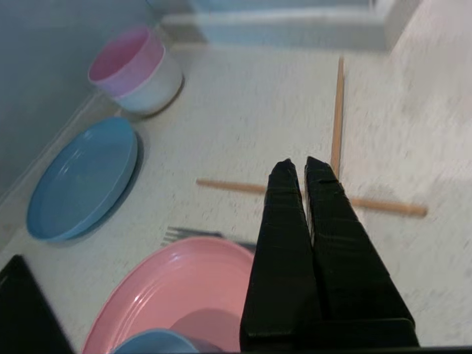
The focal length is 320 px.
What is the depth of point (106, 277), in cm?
37.9
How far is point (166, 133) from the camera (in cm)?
47.9
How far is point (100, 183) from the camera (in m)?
0.484
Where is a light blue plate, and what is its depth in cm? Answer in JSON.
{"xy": [86, 177], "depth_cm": 51.4}
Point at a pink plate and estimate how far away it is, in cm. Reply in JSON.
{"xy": [181, 294], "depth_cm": 30.5}
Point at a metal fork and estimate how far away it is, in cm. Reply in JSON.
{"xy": [179, 231], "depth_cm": 36.3}
